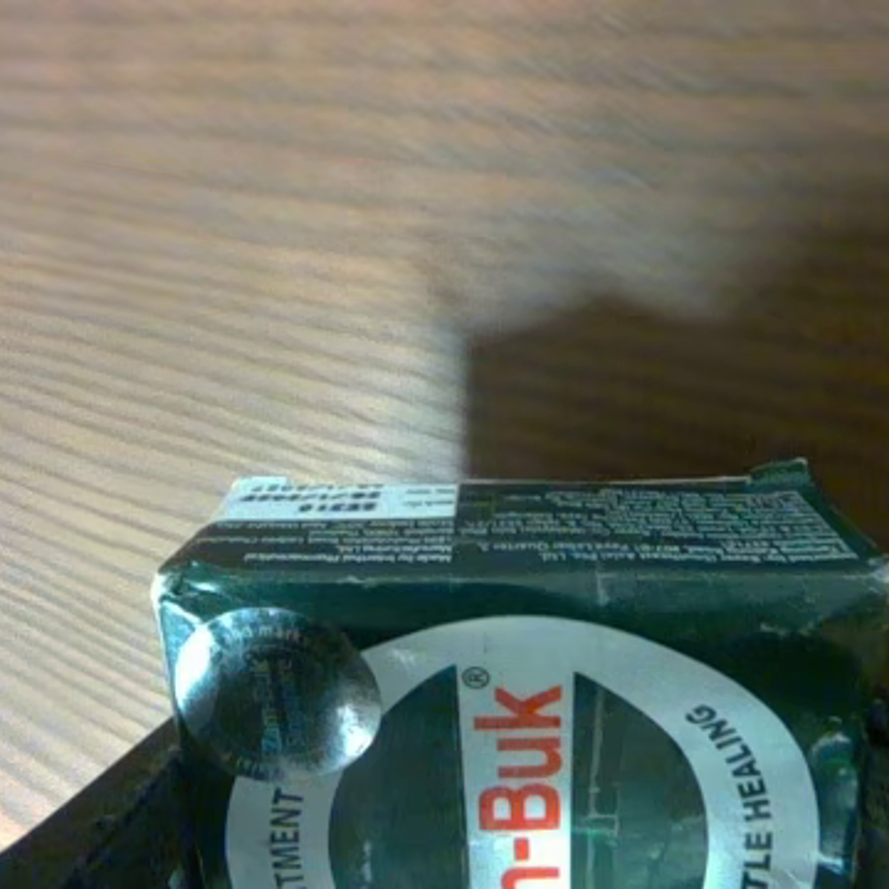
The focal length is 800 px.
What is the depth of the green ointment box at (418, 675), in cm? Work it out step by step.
Real size ≈ 6.1 cm
Edges: (169, 675), (875, 675)
Size in pixels = 875 - 169 = 706 px
Depth = focal length · real size / size in pixels = 800 · 6.1 / 706 = 6.9 cm
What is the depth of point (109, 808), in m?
0.067
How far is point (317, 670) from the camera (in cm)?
6.8
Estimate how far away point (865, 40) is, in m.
0.082
